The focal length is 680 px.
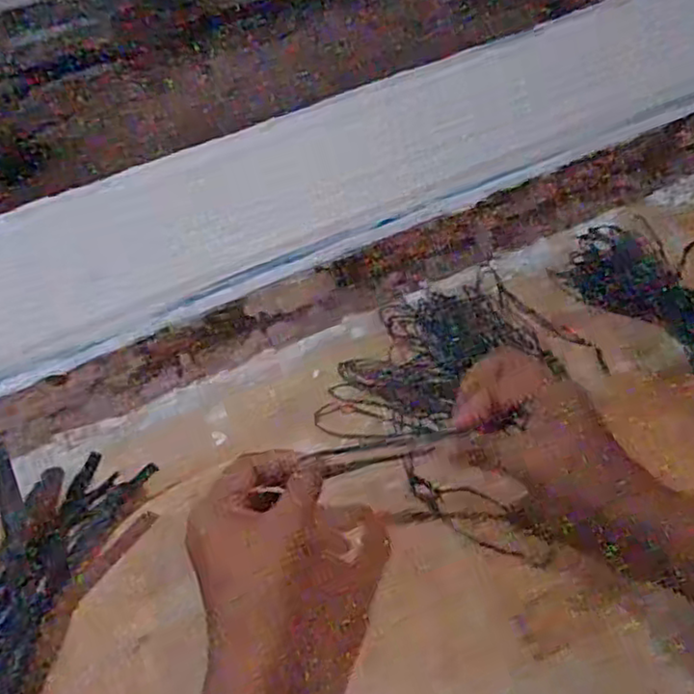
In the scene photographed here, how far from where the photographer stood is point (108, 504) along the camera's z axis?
470 millimetres

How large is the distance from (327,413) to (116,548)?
0.16 meters

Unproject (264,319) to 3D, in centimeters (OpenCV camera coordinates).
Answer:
(-5.9, -2.1, 53.1)

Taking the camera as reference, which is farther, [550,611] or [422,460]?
[422,460]

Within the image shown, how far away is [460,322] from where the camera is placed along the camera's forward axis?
521 mm

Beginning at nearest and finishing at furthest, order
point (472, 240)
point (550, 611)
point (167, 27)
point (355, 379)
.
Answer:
1. point (550, 611)
2. point (355, 379)
3. point (472, 240)
4. point (167, 27)

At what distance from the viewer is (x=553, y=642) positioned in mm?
388

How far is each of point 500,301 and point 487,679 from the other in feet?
0.89

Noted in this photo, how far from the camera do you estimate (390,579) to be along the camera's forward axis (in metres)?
0.42

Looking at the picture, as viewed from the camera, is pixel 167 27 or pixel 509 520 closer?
pixel 509 520

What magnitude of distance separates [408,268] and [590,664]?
12.46 inches

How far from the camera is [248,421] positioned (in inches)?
19.59

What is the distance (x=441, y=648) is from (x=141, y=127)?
0.99 metres

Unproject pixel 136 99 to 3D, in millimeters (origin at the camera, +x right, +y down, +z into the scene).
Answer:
(-319, -387, 1099)

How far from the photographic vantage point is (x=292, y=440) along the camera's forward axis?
19.11 inches

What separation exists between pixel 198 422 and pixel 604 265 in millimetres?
325

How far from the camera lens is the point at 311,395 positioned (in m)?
0.51

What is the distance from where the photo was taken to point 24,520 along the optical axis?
472 millimetres

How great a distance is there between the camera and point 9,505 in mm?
469

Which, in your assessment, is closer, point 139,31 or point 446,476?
point 446,476

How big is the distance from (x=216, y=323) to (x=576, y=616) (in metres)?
0.33

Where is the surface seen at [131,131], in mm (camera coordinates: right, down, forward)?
(-340, -351, 1147)

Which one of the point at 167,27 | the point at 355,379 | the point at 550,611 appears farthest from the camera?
the point at 167,27
